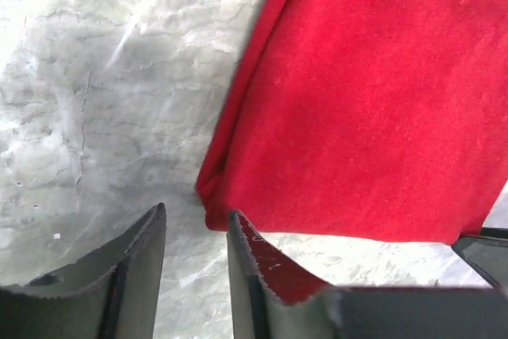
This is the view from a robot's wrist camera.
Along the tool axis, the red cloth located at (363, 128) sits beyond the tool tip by 5 centimeters.
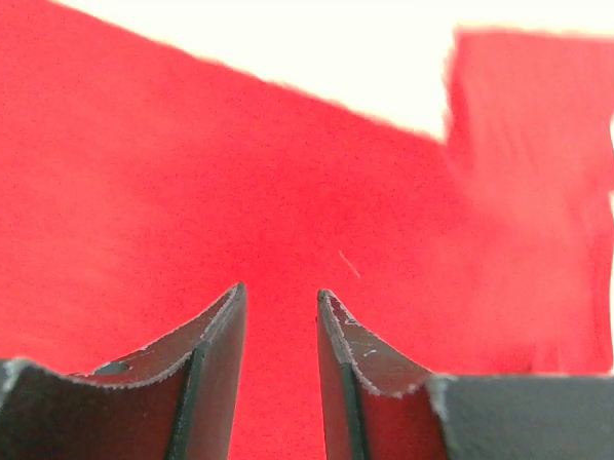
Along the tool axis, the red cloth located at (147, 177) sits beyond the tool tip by 9 centimeters.
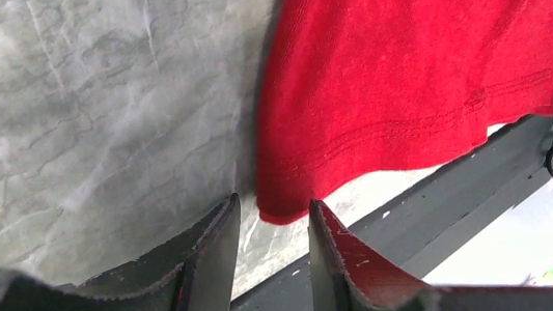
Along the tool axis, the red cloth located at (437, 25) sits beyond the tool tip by 6 centimeters.
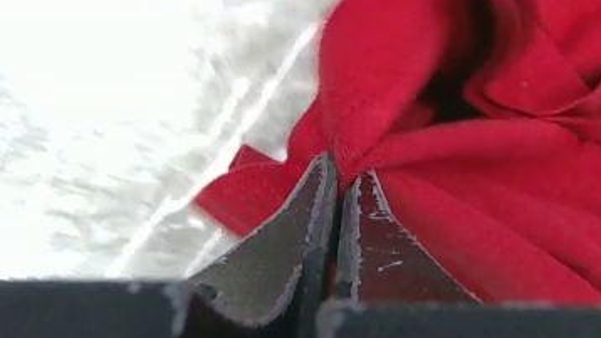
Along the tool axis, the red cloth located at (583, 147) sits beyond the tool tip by 12 centimeters.
